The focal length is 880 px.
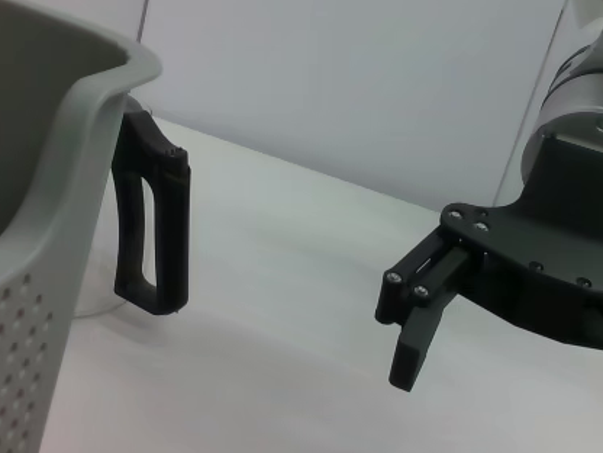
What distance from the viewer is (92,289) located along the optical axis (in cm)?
53.8

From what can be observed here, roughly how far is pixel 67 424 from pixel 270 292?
0.205 m

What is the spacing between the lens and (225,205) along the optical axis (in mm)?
733

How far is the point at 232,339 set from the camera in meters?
0.532

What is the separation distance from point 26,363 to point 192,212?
0.445 meters

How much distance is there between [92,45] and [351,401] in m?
0.284

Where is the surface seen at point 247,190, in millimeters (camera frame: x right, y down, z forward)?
(-48, -31, 777)

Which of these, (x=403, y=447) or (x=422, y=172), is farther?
(x=422, y=172)

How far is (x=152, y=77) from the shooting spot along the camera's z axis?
25.1 centimetres

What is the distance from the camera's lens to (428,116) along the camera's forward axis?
0.863m

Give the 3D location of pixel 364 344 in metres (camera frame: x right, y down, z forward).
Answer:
(0.040, 0.075, 0.567)

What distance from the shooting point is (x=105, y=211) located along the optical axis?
64.6 cm

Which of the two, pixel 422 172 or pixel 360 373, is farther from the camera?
pixel 422 172

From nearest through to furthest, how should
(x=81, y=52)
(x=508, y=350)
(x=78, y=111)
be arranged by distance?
(x=78, y=111)
(x=81, y=52)
(x=508, y=350)

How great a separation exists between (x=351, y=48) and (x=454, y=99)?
0.112 metres

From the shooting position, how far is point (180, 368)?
1.604 feet

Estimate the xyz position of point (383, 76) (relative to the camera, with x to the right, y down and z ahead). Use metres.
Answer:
(0.080, -0.148, 0.859)

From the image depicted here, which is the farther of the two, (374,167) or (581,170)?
(374,167)

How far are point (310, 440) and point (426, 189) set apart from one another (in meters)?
0.472

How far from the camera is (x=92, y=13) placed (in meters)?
0.827

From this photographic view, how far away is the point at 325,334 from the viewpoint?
1.856ft

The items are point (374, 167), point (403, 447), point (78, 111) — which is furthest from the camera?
point (374, 167)

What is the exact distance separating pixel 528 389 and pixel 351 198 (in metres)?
0.310
